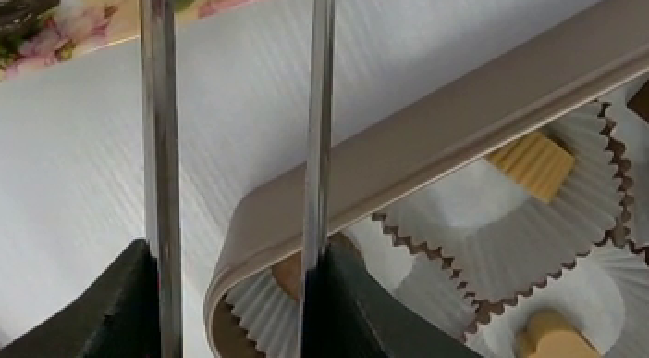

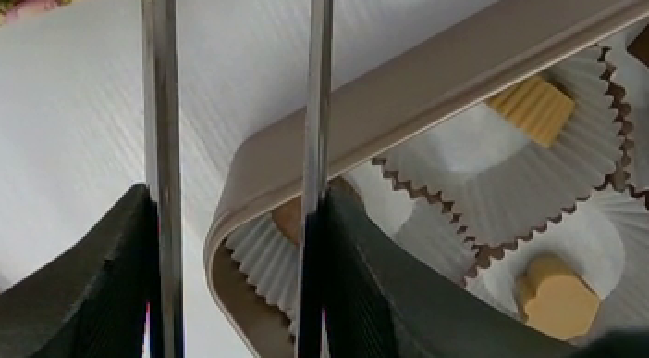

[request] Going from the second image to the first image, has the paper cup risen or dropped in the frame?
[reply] dropped
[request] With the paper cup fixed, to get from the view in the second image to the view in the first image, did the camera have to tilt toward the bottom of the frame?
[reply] no
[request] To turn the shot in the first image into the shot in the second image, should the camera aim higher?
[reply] no
